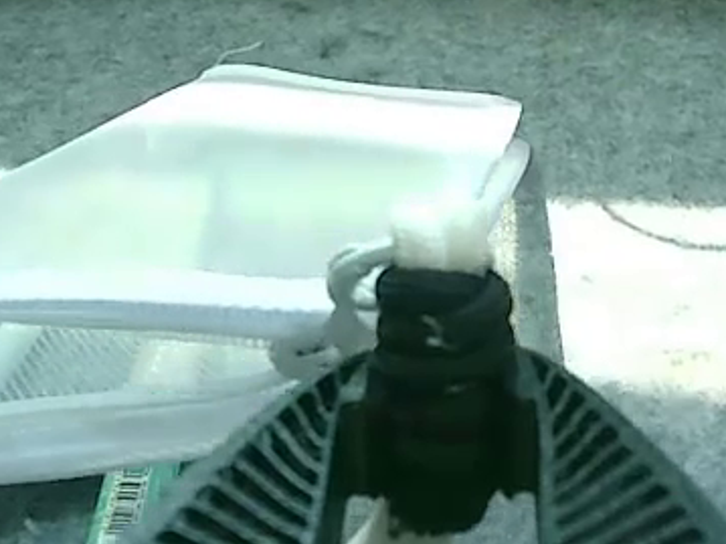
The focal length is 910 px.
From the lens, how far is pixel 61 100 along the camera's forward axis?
0.388 meters

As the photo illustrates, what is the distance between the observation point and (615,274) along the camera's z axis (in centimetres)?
29.4

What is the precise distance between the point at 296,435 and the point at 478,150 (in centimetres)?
21.6

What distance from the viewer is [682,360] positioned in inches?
10.73

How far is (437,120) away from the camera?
0.326 meters

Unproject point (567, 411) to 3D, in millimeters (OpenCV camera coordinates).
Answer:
(26, 18, 114)

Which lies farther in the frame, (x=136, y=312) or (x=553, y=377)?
(x=136, y=312)

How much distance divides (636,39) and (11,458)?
27.1cm

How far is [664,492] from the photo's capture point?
3.76 inches

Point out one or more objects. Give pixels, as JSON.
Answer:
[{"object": "pouch", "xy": [229, 191]}]

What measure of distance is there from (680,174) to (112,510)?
21.1cm

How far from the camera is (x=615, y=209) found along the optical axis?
0.308 meters

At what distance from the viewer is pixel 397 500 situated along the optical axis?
4.88 inches

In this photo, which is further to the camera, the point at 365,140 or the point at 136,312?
the point at 365,140

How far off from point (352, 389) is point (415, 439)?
10mm

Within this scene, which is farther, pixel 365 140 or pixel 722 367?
pixel 365 140

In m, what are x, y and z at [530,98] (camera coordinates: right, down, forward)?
(0.064, -0.067, 0.344)

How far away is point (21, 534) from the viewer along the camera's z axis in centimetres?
28.4
